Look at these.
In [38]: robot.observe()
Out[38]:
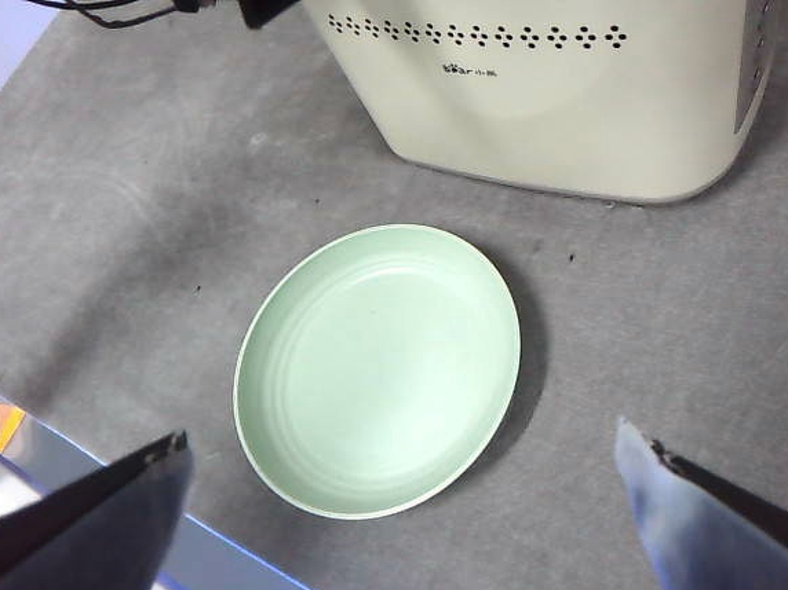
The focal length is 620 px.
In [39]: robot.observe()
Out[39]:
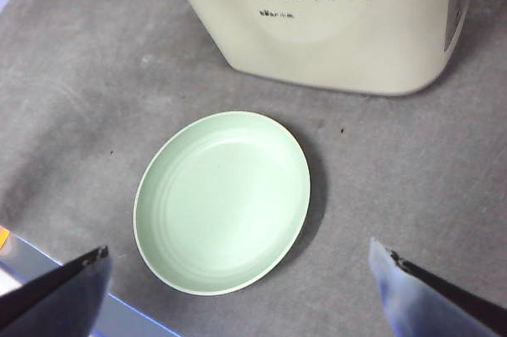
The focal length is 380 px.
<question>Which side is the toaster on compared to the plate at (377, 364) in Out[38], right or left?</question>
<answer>right</answer>
